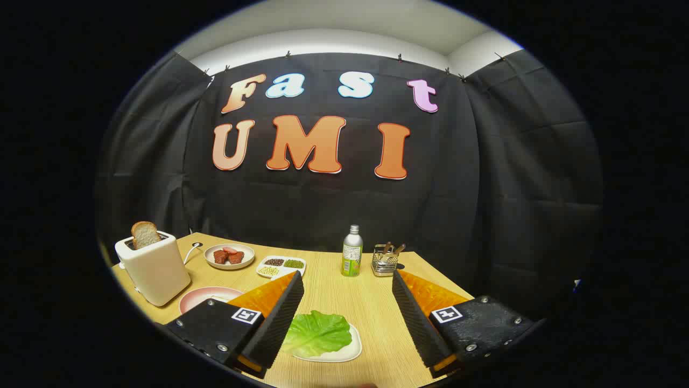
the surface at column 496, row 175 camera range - 61.9 cm
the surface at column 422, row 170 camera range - 81.1 cm
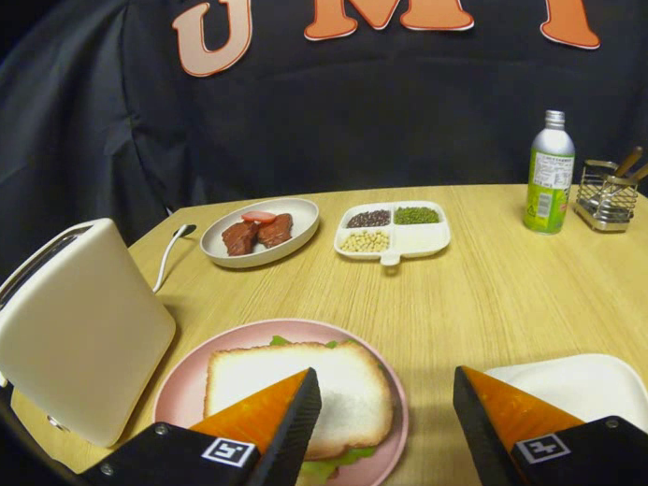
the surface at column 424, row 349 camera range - 25.7 cm
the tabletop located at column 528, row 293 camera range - 28.3 cm
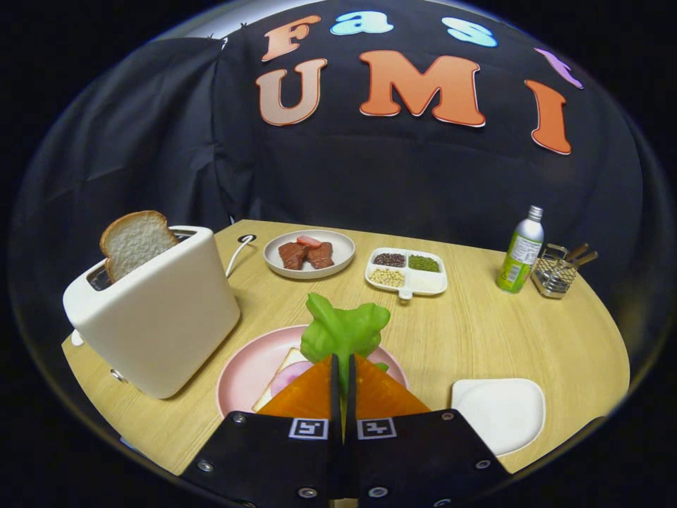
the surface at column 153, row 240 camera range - 19.4 cm
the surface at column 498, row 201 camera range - 57.0 cm
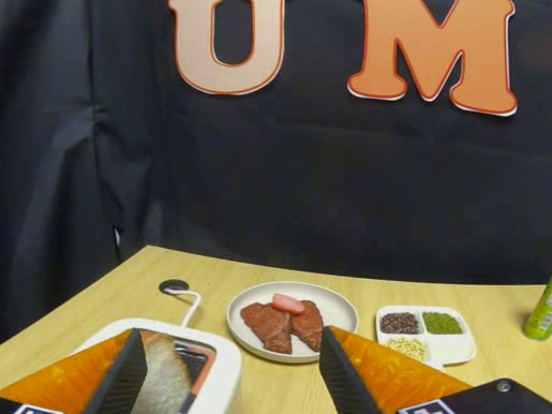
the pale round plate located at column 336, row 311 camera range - 55.4 cm
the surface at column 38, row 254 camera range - 70.3 cm
